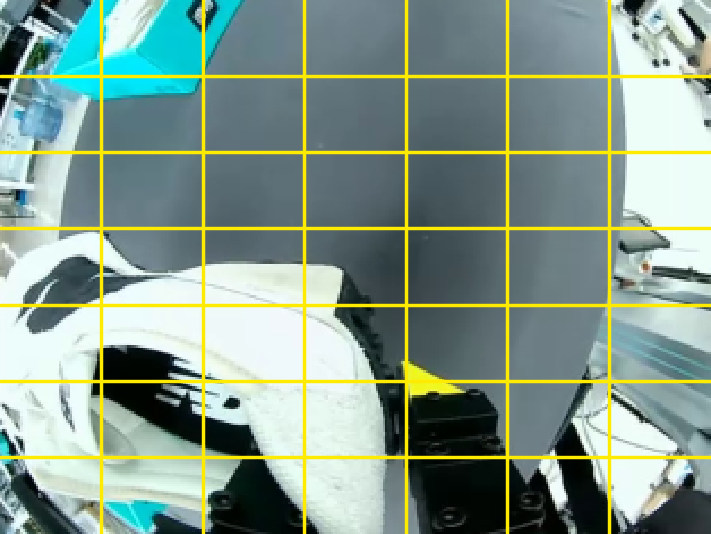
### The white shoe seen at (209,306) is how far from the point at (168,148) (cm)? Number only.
39.6

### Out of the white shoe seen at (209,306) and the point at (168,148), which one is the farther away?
point at (168,148)

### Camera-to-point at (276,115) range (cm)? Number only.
33.4

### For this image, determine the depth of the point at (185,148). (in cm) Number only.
34.7

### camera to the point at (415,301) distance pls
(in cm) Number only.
34.3

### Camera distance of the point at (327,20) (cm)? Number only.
31.6

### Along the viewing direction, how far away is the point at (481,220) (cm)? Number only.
32.8

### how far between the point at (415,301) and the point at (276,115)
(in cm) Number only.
28.6

